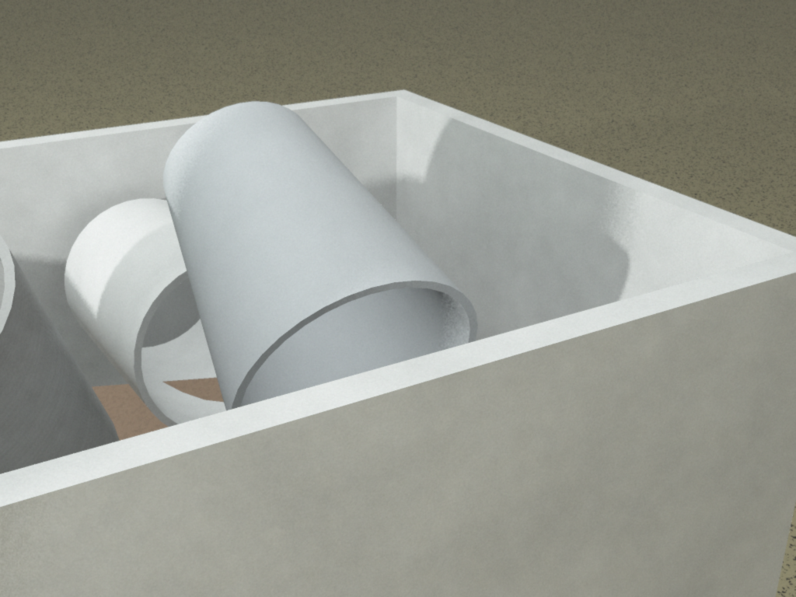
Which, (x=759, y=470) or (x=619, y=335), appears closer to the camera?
(x=619, y=335)

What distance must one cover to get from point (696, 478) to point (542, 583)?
0.225 ft

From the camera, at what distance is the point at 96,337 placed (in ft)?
1.433

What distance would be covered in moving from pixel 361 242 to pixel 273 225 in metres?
0.030

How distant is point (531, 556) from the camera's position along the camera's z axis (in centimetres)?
30.3

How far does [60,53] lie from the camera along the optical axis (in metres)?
1.839

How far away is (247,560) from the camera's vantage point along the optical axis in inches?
9.62

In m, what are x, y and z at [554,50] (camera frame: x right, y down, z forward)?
(0.305, -0.482, 1.870)

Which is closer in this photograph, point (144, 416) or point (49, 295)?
point (144, 416)

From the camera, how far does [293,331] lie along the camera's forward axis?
0.283m

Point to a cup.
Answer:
(298, 260)

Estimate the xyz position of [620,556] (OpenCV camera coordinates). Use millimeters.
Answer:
(76, 88, 328)

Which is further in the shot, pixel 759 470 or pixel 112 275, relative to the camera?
pixel 112 275

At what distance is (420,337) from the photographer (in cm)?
35.4

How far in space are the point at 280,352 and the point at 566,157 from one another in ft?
0.547

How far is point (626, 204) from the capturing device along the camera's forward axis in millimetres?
405

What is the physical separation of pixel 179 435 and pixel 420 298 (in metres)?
0.139

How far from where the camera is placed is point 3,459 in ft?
0.926
